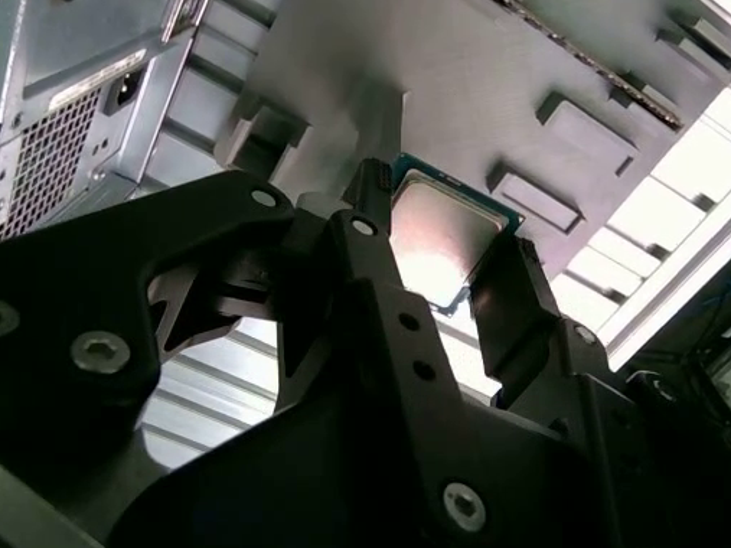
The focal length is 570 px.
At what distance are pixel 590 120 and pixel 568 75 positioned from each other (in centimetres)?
2.6

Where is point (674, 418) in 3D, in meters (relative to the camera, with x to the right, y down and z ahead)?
(0.058, 0.027, 0.103)

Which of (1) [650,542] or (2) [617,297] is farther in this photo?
(2) [617,297]

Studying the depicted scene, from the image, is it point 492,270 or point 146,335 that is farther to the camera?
point 492,270

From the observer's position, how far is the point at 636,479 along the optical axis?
0.08m

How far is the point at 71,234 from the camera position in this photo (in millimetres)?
83

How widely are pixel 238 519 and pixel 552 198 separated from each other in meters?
0.29

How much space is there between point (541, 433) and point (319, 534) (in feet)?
0.14

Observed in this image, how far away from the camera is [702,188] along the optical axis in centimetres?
32.6

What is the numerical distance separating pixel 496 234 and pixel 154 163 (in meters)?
0.25

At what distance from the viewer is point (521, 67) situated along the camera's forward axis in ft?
0.95

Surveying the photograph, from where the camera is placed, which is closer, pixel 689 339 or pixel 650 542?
pixel 650 542

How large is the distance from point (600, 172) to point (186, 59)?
0.770 ft

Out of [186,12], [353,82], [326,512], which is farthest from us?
[353,82]

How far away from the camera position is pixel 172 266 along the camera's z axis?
0.289ft

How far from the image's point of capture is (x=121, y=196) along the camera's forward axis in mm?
319

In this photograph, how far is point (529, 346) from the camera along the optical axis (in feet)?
0.41

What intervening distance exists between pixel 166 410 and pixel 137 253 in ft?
1.30

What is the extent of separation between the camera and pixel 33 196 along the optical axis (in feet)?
0.78

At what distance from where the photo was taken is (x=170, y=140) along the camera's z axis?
1.084 feet

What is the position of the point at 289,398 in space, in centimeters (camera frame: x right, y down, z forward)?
(-1.3, 2.2, 10.3)

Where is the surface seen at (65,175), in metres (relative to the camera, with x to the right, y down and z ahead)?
(-0.135, -0.045, 0.264)

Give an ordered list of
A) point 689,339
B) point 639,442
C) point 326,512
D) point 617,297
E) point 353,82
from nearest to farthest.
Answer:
point 326,512
point 639,442
point 353,82
point 617,297
point 689,339
